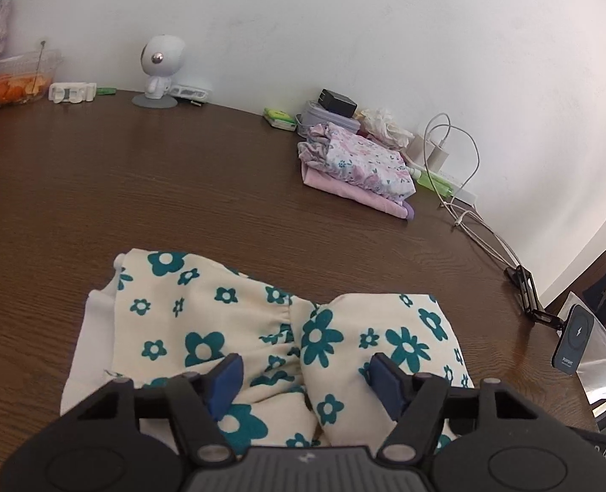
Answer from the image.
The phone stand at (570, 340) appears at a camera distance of 28.5 cm.
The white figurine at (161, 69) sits 43.1 cm from the camera.
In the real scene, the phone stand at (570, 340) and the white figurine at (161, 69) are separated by 72.8 cm, point to point.
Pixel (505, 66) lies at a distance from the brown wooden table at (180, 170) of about 71.5 cm.
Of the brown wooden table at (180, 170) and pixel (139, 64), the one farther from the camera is pixel (139, 64).
